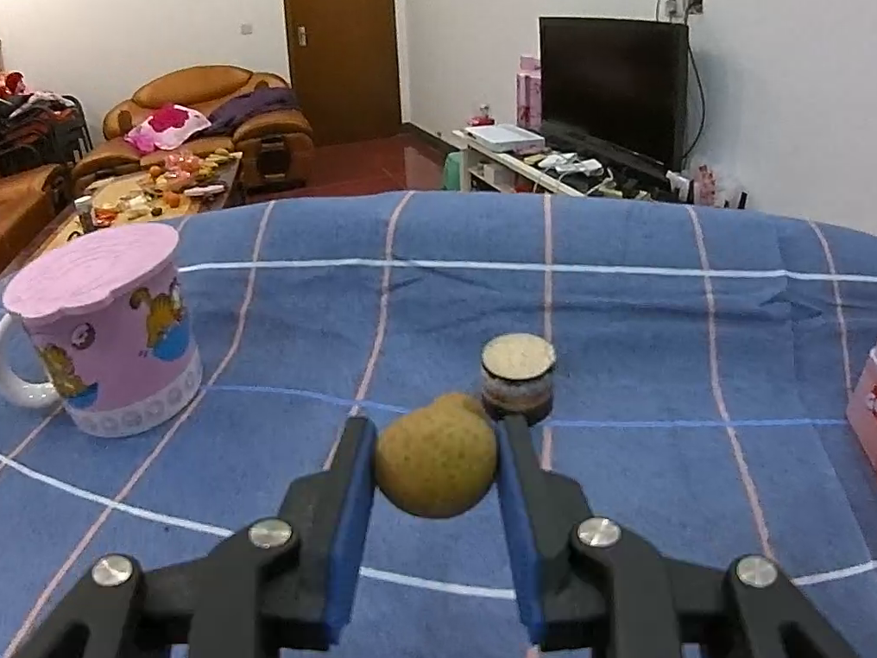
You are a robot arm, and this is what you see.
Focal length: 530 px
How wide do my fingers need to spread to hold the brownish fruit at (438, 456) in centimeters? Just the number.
2.7

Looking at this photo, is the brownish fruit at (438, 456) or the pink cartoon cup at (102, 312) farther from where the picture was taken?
pink cartoon cup

